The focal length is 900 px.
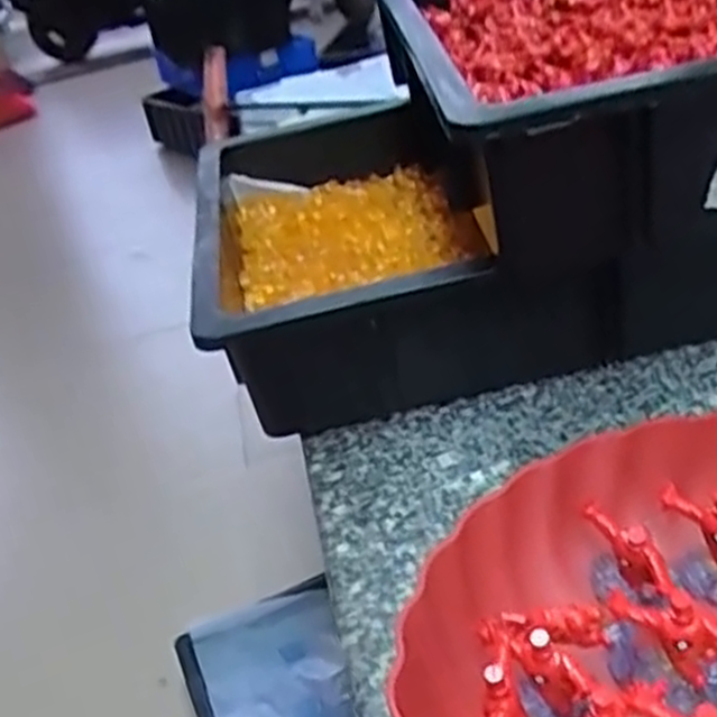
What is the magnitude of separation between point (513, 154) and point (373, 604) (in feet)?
0.704

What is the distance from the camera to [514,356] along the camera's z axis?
1.714ft

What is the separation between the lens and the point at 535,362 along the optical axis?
52.7cm

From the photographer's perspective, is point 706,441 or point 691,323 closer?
point 706,441

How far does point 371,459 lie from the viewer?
1.663ft

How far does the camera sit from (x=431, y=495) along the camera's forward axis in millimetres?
476

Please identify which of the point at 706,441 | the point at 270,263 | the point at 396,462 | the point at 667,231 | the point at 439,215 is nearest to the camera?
the point at 706,441

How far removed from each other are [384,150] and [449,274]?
11.37 inches

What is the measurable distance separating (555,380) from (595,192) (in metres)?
0.138

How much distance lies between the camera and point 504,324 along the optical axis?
50.4 centimetres

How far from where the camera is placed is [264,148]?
2.318 feet

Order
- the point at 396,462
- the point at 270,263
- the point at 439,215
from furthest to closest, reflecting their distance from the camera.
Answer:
the point at 439,215 > the point at 270,263 > the point at 396,462

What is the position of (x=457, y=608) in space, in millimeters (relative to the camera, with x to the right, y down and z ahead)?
(40, 102, 367)

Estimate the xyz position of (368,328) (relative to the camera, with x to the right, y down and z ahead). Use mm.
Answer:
(5, -16, 486)

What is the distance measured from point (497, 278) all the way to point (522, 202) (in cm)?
5.8

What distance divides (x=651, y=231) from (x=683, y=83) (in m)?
0.081

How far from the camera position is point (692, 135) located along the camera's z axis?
0.411m

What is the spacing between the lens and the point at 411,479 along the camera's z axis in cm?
48.7

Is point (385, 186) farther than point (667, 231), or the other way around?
point (385, 186)

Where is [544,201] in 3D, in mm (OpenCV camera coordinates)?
(89, -75, 432)

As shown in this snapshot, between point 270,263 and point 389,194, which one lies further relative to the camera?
point 389,194

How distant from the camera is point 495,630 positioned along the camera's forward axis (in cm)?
33.4

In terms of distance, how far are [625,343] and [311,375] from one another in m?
0.183
